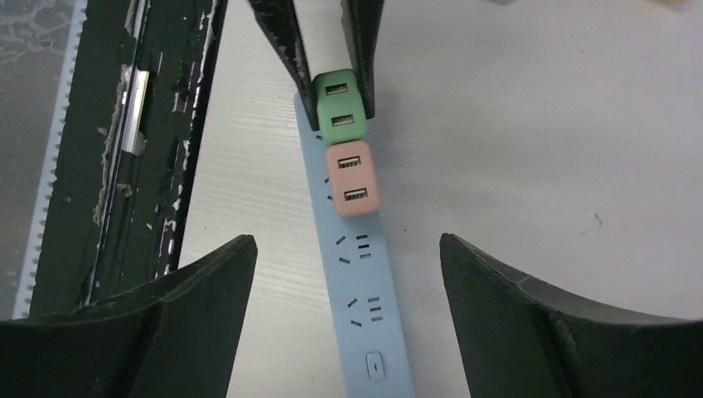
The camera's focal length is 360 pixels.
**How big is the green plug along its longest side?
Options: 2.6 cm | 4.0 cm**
4.0 cm

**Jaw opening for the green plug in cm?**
2.5 cm.

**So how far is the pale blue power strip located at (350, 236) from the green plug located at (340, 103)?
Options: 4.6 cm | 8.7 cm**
8.7 cm

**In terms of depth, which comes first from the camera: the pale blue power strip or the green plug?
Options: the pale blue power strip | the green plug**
the green plug

